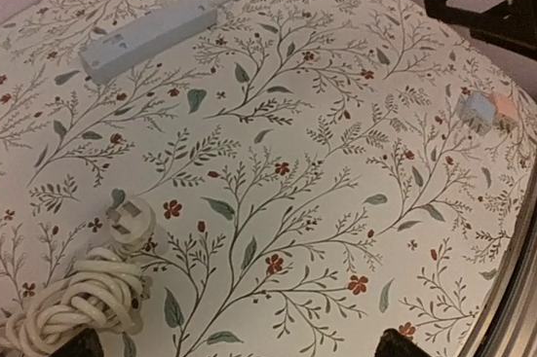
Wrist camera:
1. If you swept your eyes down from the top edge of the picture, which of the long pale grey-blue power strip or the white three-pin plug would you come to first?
the long pale grey-blue power strip
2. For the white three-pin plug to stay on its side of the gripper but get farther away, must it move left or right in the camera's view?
left
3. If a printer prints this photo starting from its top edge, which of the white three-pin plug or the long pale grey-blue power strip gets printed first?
the long pale grey-blue power strip
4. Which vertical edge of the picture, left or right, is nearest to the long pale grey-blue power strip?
left
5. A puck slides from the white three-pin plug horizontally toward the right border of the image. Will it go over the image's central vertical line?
yes
